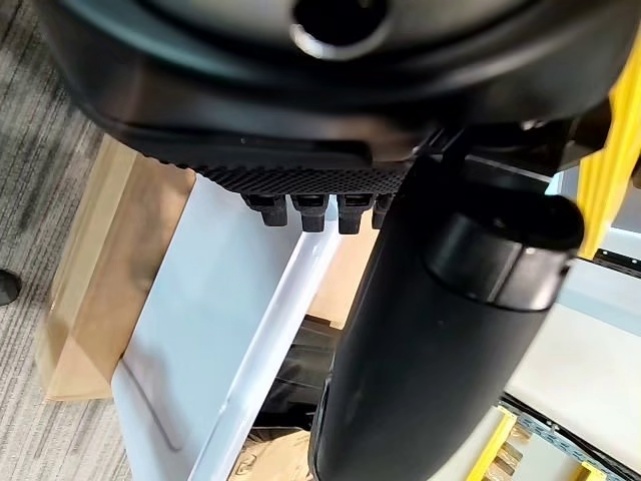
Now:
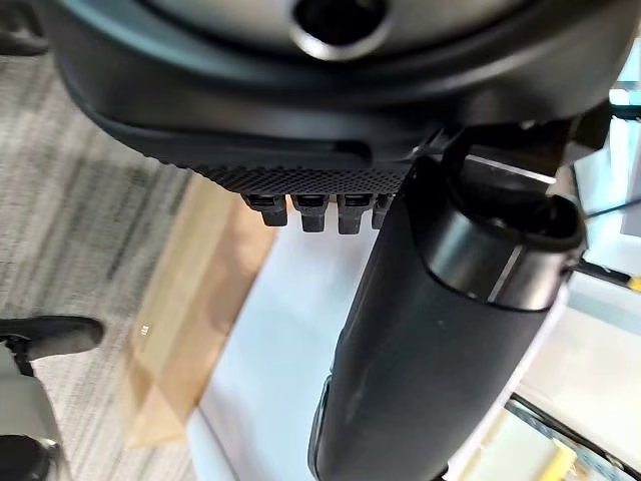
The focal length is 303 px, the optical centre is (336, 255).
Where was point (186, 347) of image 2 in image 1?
[104, 293]
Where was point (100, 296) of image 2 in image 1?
[13, 245]
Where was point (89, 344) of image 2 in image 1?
[3, 298]
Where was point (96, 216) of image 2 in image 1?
[3, 156]
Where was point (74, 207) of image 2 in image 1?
out of view
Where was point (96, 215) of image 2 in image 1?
[3, 155]
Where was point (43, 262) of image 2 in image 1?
out of view
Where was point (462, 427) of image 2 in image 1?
on the gripper
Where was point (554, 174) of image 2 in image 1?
on the gripper
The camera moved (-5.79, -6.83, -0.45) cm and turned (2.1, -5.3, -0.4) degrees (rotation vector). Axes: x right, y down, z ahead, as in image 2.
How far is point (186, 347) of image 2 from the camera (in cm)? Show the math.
Match in image 1: (104, 293)
Lens distortion: small
Without the rotation = (104, 293) rotated by (-2.1, 5.3, 0.4) degrees = (144, 300)
Disparity in y = 300 − 347 = -47 px
Pixels from centre = 300 − 255 = 45 px
Depth = (focal length × move down − pixels from centre × move ahead) / disparity = (303 × (-6.83) − 45 × (-0.45)) / (-47) = (-2069.49 − (-20.25)) / (-47) = -2049.24 / (-47) = 43.6 cm
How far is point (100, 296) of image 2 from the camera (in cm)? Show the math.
Match in image 1: (13, 245)
Lens distortion: small
Without the rotation = (13, 245) rotated by (-2.1, 5.3, 0.4) degrees = (68, 255)
Disparity in y = 255 − 296 = -41 px
Pixels from centre = 255 − 255 = 0 px
Depth = (focal length × move down − pixels from centre × move ahead) / disparity = (303 × (-6.83) − 0 × (-0.45)) / (-41) = (-2069.49 − 0) / (-41) = -2069.49 / (-41) = 50.5 cm
